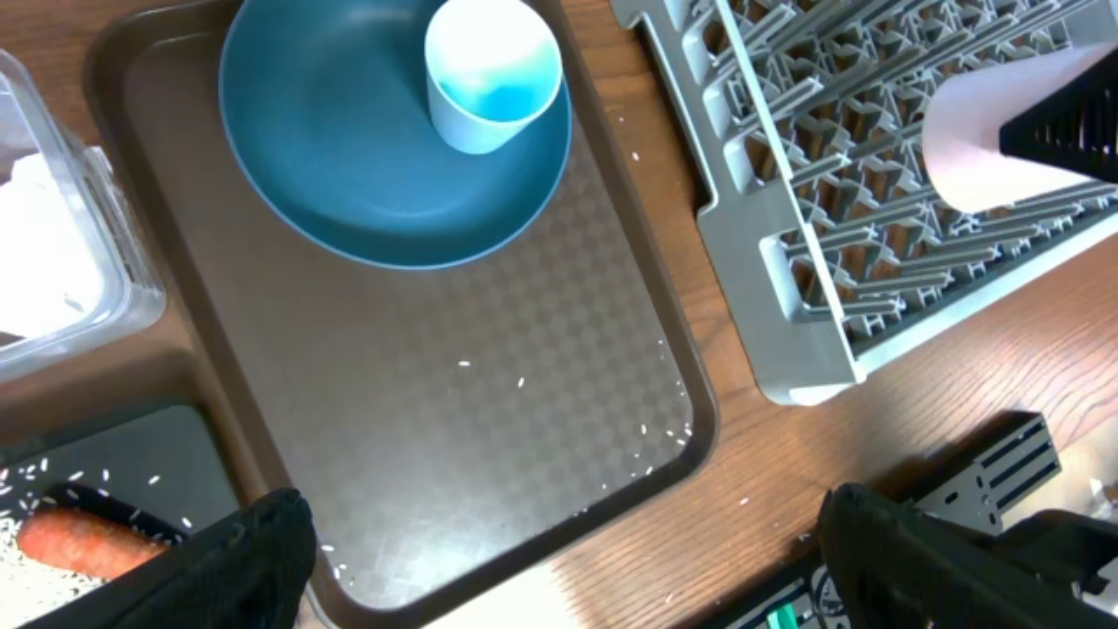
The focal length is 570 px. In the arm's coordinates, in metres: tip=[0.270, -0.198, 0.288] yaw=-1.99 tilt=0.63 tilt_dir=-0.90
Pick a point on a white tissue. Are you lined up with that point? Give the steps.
White tissue: pixel (53, 282)
Going straight down, the gripper lands at: (416, 405)
Error right in the picture: about -0.190 m
Error up in the picture: about 0.067 m
Picture right, in the arm's axes = (cos(yaw), sin(yaw)) = (cos(-1.99), sin(-1.99)) = (-0.407, -0.913)
Picture up, in the arm's axes = (-sin(yaw), cos(yaw)) = (0.913, -0.407)
Move = error right * picture right + error up * picture up = -0.190 * (-0.407, -0.913) + 0.067 * (0.913, -0.407) = (0.139, 0.146) m
New position = tip + move = (0.270, -0.198) + (0.139, 0.146) = (0.409, -0.052) m
Length of the move = sqrt(0.139^2 + 0.146^2) = 0.202 m
Lined up (within 0.02 m)? 0.202 >= 0.02, so no
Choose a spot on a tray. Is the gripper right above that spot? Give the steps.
Tray: pixel (476, 400)
Going straight down, the gripper lands at: (416, 405)
Error right in the picture: about 0.039 m
Error up in the picture: about 0.002 m
Picture right, in the arm's axes = (cos(yaw), sin(yaw)) = (cos(-1.99), sin(-1.99)) = (-0.407, -0.913)
Picture up, in the arm's axes = (-sin(yaw), cos(yaw)) = (0.913, -0.407)
Move = error right * picture right + error up * picture up = 0.039 * (-0.407, -0.913) + 0.002 * (0.913, -0.407) = (-0.014, -0.036) m
New position = tip + move = (0.270, -0.198) + (-0.014, -0.036) = (0.256, -0.234) m
Length of the move = sqrt((-0.014)^2 + (-0.036)^2) = 0.039 m
Lined up (within 0.02 m)? 0.039 >= 0.02, so no
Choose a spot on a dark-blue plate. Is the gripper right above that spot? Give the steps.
Dark-blue plate: pixel (406, 203)
Going straight down, the gripper lands at: (416, 405)
Error right in the picture: about -0.012 m
Error up in the picture: about 0.133 m
Picture right, in the arm's axes = (cos(yaw), sin(yaw)) = (cos(-1.99), sin(-1.99)) = (-0.407, -0.913)
Picture up, in the arm's axes = (-sin(yaw), cos(yaw)) = (0.913, -0.407)
Move = error right * picture right + error up * picture up = -0.012 * (-0.407, -0.913) + 0.133 * (0.913, -0.407) = (0.126, -0.043) m
New position = tip + move = (0.270, -0.198) + (0.126, -0.043) = (0.396, -0.241) m
Length of the move = sqrt(0.126^2 + (-0.043)^2) = 0.133 m
Lined up (within 0.02 m)? 0.133 >= 0.02, so no
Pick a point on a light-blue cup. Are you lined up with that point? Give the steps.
Light-blue cup: pixel (491, 46)
Going straight down, the gripper lands at: (416, 405)
Error right in the picture: about 0.031 m
Error up in the picture: about 0.216 m
Picture right, in the arm's axes = (cos(yaw), sin(yaw)) = (cos(-1.99), sin(-1.99)) = (-0.407, -0.913)
Picture up, in the arm's axes = (-sin(yaw), cos(yaw)) = (0.913, -0.407)
Move = error right * picture right + error up * picture up = 0.031 * (-0.407, -0.913) + 0.216 * (0.913, -0.407) = (0.185, -0.116) m
New position = tip + move = (0.270, -0.198) + (0.185, -0.116) = (0.455, -0.314) m
Length of the move = sqrt(0.185^2 + (-0.116)^2) = 0.218 m
Lined up (within 0.02 m)? 0.218 >= 0.02, so no
